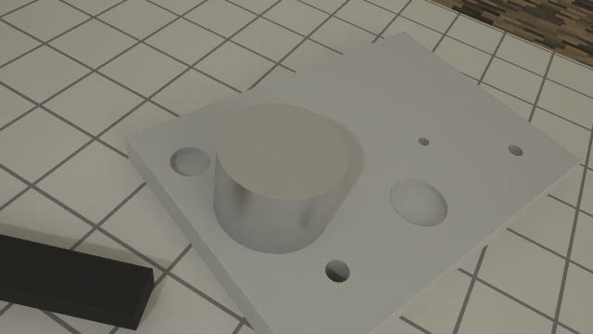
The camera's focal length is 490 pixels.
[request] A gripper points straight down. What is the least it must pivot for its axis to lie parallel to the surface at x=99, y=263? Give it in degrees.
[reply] ~90 degrees.
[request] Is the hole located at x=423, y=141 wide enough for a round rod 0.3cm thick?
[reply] Yes.
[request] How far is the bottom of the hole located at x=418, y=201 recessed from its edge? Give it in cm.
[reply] ~0.4cm.
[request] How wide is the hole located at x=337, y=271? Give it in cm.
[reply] ~1.1cm.
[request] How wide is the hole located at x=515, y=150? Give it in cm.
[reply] ~0.9cm.
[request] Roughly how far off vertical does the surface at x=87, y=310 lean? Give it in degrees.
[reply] ~1 degree.
